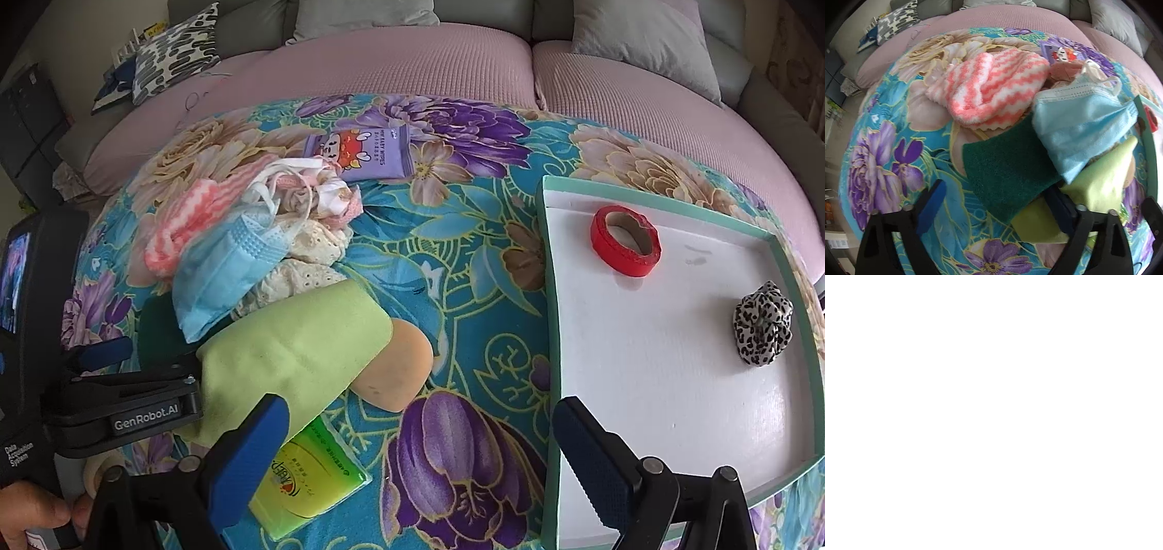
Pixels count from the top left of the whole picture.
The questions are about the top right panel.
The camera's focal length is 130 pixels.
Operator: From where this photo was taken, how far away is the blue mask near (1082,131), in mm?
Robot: 68mm
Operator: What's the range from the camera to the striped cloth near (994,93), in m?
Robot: 0.124m
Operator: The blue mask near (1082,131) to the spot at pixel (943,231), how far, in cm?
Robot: 15.6cm
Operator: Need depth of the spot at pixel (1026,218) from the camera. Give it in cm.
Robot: 9.5cm
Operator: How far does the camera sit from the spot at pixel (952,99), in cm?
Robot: 11.1cm
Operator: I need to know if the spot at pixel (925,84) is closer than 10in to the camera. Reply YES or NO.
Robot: YES
